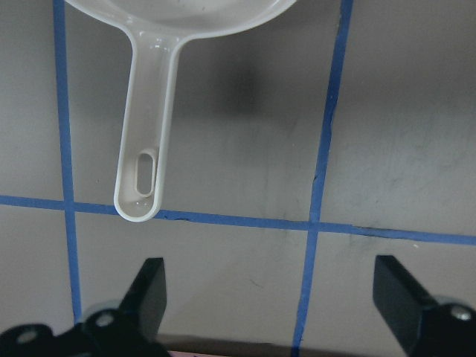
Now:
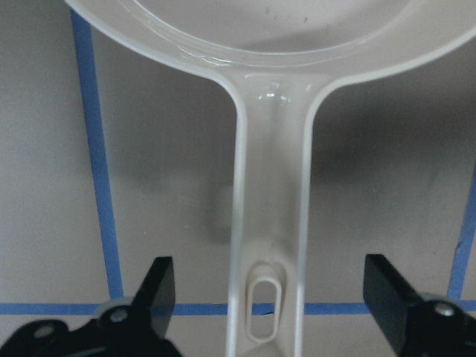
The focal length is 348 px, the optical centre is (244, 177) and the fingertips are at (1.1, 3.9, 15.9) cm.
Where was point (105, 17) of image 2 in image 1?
out of view
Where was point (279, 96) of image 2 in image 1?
[162, 47]
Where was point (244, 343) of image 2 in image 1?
[130, 194]
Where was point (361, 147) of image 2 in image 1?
[242, 99]
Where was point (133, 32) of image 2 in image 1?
[85, 3]
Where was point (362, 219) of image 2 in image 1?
[245, 151]
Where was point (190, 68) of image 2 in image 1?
[109, 20]
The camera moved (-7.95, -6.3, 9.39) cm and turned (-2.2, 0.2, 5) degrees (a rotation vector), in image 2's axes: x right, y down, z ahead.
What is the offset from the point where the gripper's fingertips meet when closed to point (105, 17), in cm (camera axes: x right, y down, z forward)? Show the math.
Match in image 1: out of view, so can't triangulate
Depth by eye: about 15.7 cm
Right of the camera = (x - centre x) * depth / focal length = (105 - 244) * 15.7 / 348 = -6.3 cm
Down from the camera = (y - centre y) * depth / focal length = (17 - 177) * 15.7 / 348 = -7.2 cm
Offset = (right, down, depth) - fingertips = (-6.3, -7.2, 15.7) - (1.1, 3.9, 15.9) = (-7.4, -11.1, -0.2) cm
Would the fingertips close on that exact spot? no
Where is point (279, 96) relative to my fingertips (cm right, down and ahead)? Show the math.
Match in image 1: (162, 47)
Lens distortion: small
With the camera's turn undone = (162, 47) rotated by (2.2, -0.2, -5) degrees = (148, 39)
Parallax in x = 148 - 279 = -131 px
Pixels from centre = 148 - 244 = -96 px
Depth = (focal length * move right - pixels from centre * move ahead) / parallax = (348 * (-7.95) - (-96) * 9.39) / (-131) = (-2766.6 - (-901.44)) / (-131) = -1865.16 / (-131) = 14.2 cm
Right of the camera = (x - centre x) * depth / focal length = (279 - 244) * 14.2 / 348 = 1.4 cm
Down from the camera = (y - centre y) * depth / focal length = (96 - 177) * 14.2 / 348 = -3.3 cm
Offset = (right, down, depth) - fingertips = (1.4, -3.3, 14.2) - (1.1, 3.9, 15.9) = (0.3, -7.2, -1.7) cm
Would the fingertips close on that exact spot? no
